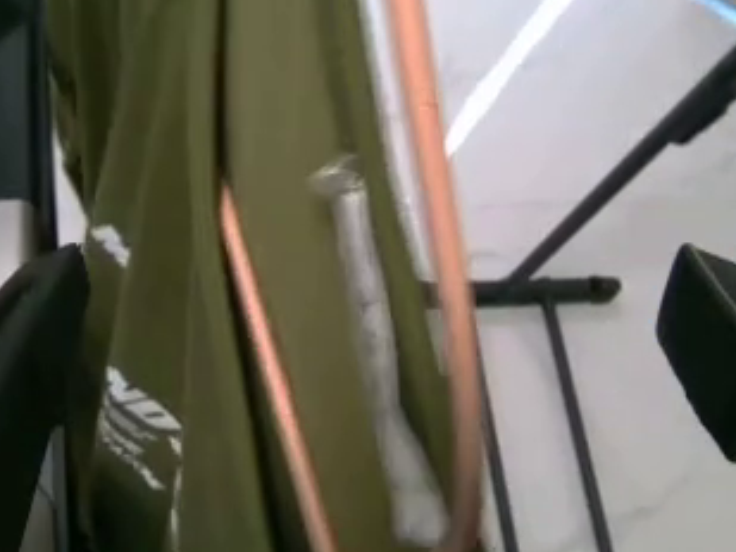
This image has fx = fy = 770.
nearer of the spot at pixel column 36, row 36 and the spot at pixel column 577, row 510: the spot at pixel column 36, row 36
nearer of the spot at pixel column 734, row 143 and the spot at pixel column 651, row 538: the spot at pixel column 651, row 538
nearer of the spot at pixel column 563, row 329 and the spot at pixel column 525, row 29: the spot at pixel column 563, row 329
range to the spot at pixel column 539, row 139: 1.38 m
